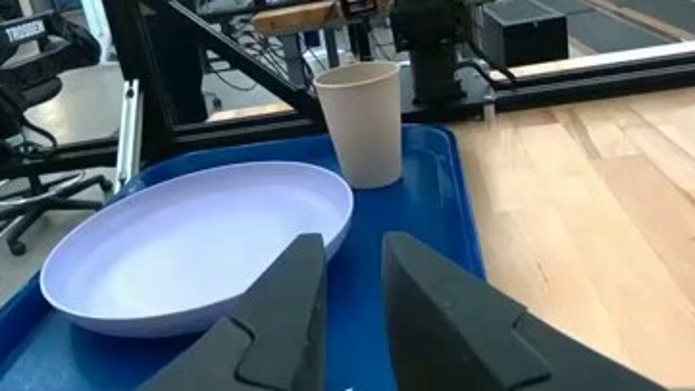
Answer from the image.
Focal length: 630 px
Q: Does the gap between the lens and point x=382, y=316 exceed 700 mm? (yes/no)
A: no
Q: I'm trying to figure out if point x=618, y=133 or point x=632, y=35 is closer to the camera. Which?
A: point x=618, y=133
Q: I'd like the distance from the camera to point x=272, y=12.
A: approximately 1877 mm
Q: I need the actual distance from point x=632, y=35 to point x=382, y=316, not the on-screen one.
A: approximately 3504 mm
Q: what's the real distance point x=222, y=301 to point x=243, y=368
A: approximately 339 mm
Q: What is the depth value of point x=626, y=24?
A: approximately 3636 mm
Q: Compute the depth of point x=222, y=301 in camera coordinates.
A: approximately 391 mm
